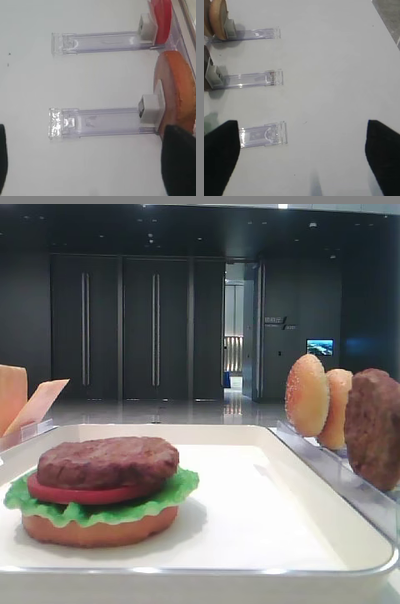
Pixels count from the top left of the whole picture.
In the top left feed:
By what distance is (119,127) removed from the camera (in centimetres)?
34.4

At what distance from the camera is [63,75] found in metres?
0.382

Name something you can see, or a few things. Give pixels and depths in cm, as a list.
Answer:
- tomato slice (162, 19): 35.4 cm

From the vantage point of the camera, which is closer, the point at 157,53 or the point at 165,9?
the point at 165,9

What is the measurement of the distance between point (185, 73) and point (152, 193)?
0.427 feet

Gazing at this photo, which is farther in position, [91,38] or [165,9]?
[91,38]

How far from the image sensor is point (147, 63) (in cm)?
39.3

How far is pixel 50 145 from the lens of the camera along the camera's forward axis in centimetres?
33.4

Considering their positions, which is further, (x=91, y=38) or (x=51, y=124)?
(x=91, y=38)

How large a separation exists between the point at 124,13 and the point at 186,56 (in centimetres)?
12.1

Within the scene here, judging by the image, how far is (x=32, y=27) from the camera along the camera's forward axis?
42.7 cm

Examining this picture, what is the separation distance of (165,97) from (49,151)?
0.471ft

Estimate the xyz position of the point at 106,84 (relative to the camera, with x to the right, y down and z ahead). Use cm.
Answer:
(1.1, -1.8, 37.5)

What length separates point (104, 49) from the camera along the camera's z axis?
406 mm

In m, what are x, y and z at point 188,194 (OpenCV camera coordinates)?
(0.030, 0.032, 0.099)

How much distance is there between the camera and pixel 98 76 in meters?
0.381

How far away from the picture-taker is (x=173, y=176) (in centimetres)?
11.1
